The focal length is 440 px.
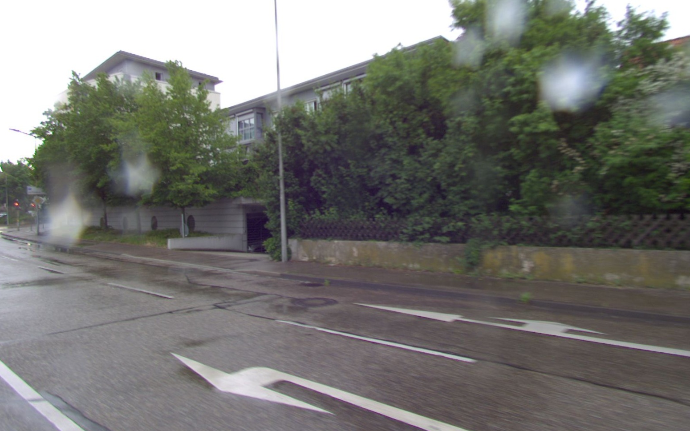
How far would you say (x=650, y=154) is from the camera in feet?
26.4

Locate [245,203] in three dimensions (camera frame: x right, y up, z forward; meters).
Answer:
(-4.67, 0.54, 20.66)

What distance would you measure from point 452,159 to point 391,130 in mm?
1752

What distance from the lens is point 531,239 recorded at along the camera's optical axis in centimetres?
942

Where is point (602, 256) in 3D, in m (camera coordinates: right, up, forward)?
(4.75, -0.74, 8.53)

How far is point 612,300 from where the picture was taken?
8.36 meters

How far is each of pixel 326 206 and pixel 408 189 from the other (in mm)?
3702

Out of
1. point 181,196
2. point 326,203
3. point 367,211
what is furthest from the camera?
point 181,196

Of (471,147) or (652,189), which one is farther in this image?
(471,147)

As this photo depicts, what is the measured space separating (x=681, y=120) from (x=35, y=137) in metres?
38.2

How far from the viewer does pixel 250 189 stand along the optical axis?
874 inches

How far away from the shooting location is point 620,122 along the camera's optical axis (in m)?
8.34

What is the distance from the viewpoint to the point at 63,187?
30.0 meters

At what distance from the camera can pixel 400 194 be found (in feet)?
36.7

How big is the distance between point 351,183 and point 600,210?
5.82 meters

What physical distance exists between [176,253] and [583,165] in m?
15.7

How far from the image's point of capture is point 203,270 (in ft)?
42.8

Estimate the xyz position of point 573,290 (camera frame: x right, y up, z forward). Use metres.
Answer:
(4.30, -1.37, 8.66)

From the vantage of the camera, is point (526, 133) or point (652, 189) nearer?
point (652, 189)

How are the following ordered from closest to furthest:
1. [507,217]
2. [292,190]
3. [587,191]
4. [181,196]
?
[587,191]
[507,217]
[292,190]
[181,196]

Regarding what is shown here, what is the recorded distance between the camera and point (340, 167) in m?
12.6

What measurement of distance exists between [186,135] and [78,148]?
9.16 m

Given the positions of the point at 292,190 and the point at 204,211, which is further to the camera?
the point at 204,211
